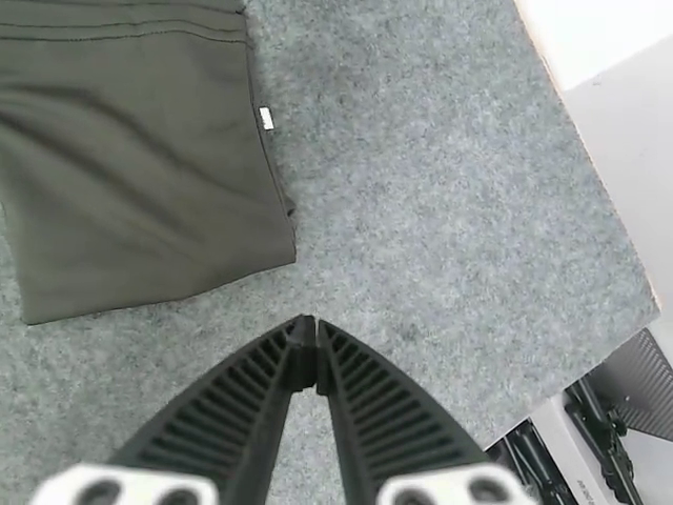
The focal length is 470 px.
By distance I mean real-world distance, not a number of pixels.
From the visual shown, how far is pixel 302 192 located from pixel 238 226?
0.057 m

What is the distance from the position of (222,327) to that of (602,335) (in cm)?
28.8

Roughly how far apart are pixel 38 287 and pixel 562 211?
35.5 cm

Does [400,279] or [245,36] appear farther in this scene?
[400,279]

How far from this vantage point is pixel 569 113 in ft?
1.221

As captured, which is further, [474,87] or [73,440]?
[474,87]

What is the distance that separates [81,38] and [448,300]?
0.279m

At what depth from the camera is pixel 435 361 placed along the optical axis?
33.5cm

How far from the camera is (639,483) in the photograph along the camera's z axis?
1.033 m

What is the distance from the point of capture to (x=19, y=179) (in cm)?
25.5

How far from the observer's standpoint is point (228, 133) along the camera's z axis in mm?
275

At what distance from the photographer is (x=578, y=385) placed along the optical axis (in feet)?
3.317

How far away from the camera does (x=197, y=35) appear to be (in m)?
0.277

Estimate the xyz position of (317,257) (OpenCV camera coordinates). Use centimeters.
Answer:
(-2.0, 0.3, 31.5)

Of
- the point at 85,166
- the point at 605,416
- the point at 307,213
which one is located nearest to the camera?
the point at 85,166

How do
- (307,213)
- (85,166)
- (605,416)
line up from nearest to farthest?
(85,166) → (307,213) → (605,416)

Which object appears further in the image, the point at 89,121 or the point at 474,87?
the point at 474,87

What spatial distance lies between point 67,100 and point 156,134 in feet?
0.161

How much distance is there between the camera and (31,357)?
10.55 inches

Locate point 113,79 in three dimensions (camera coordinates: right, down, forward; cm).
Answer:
(-13.0, -9.7, 26.5)

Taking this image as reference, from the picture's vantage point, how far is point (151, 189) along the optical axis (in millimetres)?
268

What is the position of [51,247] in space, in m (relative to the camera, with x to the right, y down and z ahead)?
(-0.160, -0.003, 0.258)

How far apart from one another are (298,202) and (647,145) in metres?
0.296
